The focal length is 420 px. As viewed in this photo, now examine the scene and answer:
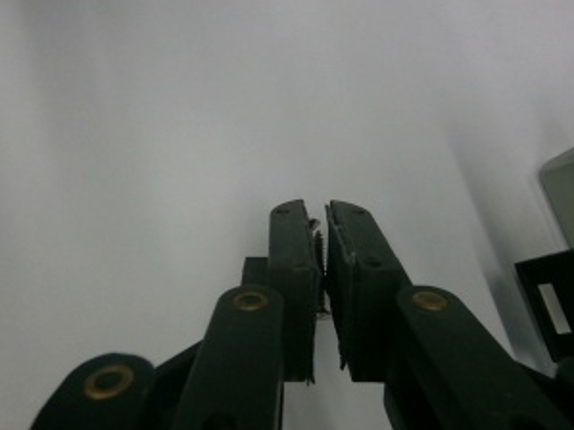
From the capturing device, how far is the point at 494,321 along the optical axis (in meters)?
0.12

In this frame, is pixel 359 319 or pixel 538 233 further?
pixel 538 233

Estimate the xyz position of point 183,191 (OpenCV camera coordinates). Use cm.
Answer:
(-3.1, -0.7, 12.4)

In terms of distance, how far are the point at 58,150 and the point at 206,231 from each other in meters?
0.05

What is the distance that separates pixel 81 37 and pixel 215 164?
0.06 meters

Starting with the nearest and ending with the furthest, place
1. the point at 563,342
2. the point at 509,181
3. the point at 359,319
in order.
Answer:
the point at 359,319 → the point at 563,342 → the point at 509,181

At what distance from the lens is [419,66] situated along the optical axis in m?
0.13

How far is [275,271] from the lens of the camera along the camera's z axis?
7.4cm

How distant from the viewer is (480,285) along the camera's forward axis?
0.12m

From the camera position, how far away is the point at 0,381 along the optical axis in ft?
0.37

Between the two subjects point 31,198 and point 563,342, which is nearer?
point 563,342

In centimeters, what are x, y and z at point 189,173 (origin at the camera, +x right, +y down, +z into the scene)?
(-3.0, -1.2, 12.5)

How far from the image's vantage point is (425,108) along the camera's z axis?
0.13 m

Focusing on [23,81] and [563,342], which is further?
[23,81]

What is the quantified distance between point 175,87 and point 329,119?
0.05 meters

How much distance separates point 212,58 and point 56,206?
6.6cm

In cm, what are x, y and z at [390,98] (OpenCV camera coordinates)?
(3.2, -3.6, 13.0)

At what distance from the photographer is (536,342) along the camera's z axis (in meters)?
0.11

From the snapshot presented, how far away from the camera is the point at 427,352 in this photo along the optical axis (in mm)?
59

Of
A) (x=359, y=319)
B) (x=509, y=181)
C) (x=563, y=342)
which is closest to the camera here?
(x=359, y=319)

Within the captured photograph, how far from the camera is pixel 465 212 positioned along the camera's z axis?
0.12 m

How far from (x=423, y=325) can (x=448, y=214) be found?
2.59 inches

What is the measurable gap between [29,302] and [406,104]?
4.96 inches
